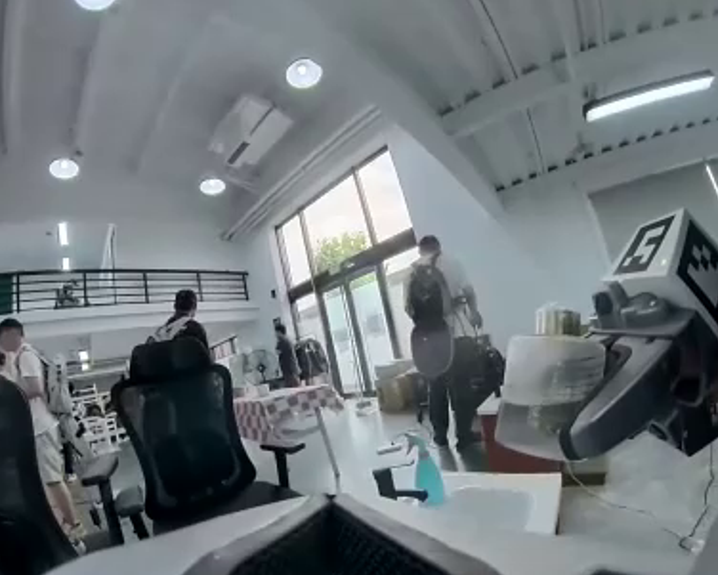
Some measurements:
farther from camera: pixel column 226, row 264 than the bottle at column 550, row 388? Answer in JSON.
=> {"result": true}
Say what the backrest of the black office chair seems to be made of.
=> The backrest seems to be made of mesh fabric in a plastic frame.
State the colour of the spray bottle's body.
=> Blue-green
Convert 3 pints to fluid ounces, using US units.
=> Three US pints equal 48 US fluid ounces.
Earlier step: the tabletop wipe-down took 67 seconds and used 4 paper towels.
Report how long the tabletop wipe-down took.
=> The tabletop wipe-down took 67 seconds.
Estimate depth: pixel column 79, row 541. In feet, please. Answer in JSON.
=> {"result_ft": 1.4}
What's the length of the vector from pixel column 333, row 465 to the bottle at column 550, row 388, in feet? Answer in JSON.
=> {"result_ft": 7.4}
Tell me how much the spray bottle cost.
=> I can't tell the spray bottle's price from a photo.
